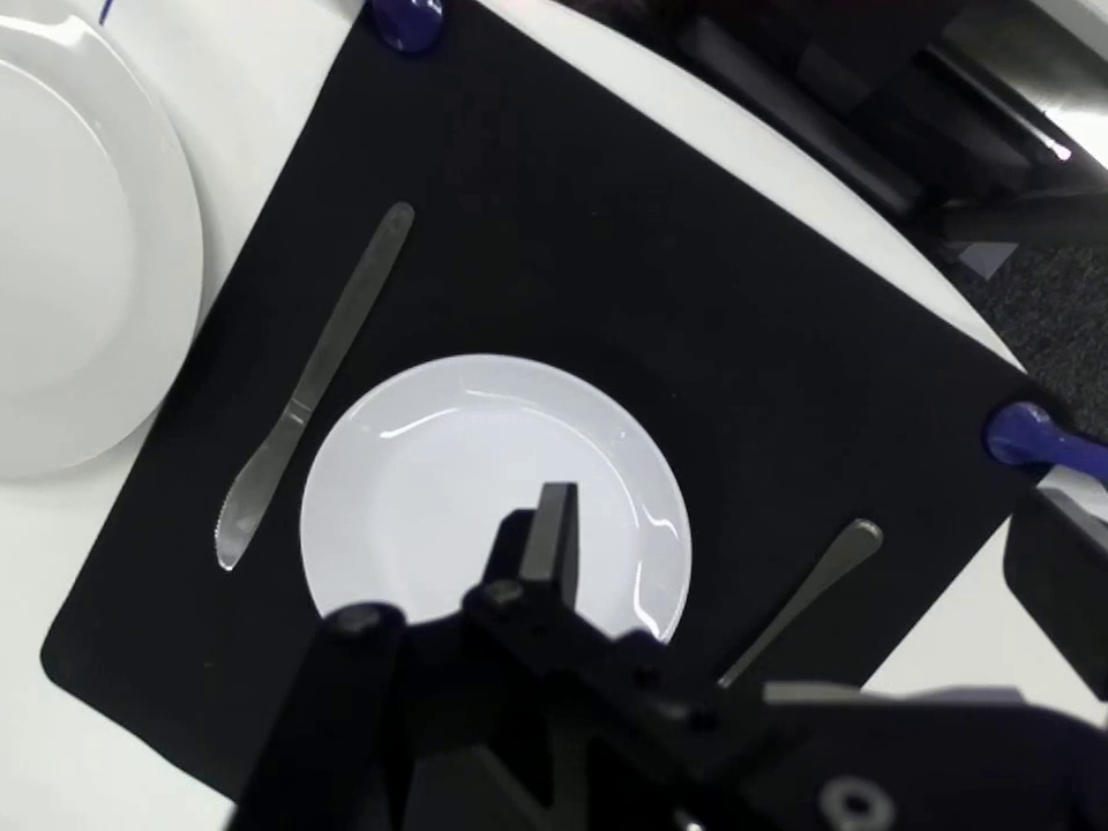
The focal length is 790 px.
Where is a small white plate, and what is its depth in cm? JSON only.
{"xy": [405, 498], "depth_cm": 39.1}
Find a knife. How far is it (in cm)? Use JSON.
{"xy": [312, 388], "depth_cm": 38.9}
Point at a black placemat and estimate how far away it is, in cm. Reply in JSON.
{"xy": [648, 266], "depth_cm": 36.1}
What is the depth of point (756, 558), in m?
0.385
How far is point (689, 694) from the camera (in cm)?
8.9
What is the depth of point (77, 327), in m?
0.391
